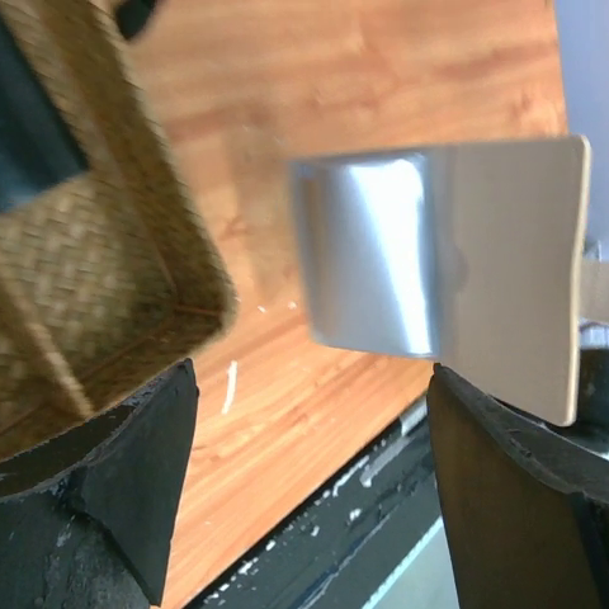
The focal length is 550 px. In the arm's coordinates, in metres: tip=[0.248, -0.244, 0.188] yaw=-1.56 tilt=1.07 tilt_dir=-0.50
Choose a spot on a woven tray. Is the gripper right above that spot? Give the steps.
Woven tray: pixel (67, 292)
Spot straight below the gripper: (82, 334)
Error right in the image: about -0.008 m
Error up in the image: about 0.022 m
Image right, in the arm's axes = (cos(yaw), sin(yaw)) = (cos(-1.56), sin(-1.56)) = (0.011, -1.000)
Image up, in the arm's axes = (-sin(yaw), cos(yaw)) = (1.000, 0.011)
Move = error right * image right + error up * image up = -0.008 * (0.011, -1.000) + 0.022 * (1.000, 0.011) = (0.022, 0.008) m
Target = tip + move = (0.248, -0.244) + (0.022, 0.008) = (0.270, -0.236) m
Distance to move = sqrt(0.022^2 + 0.008^2) = 0.023 m
Lined up (within 0.02 m)? 0.023 >= 0.02, so no
